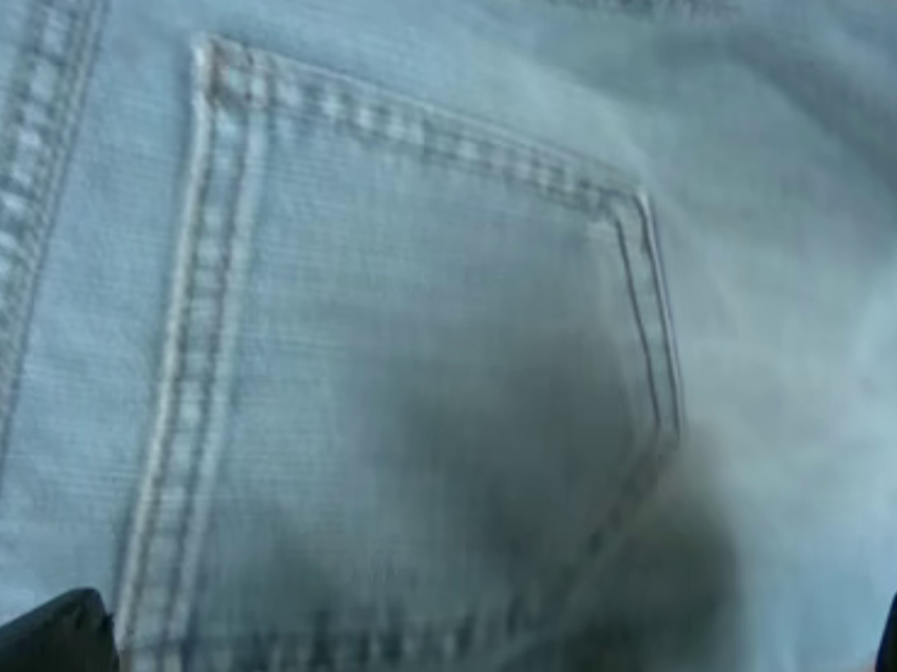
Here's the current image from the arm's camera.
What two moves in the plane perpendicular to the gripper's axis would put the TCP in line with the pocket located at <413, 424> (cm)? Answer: Left by 2.1 cm, down by 2.6 cm.
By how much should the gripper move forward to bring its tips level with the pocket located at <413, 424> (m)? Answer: 0.089 m.
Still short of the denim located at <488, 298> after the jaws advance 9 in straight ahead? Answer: No.
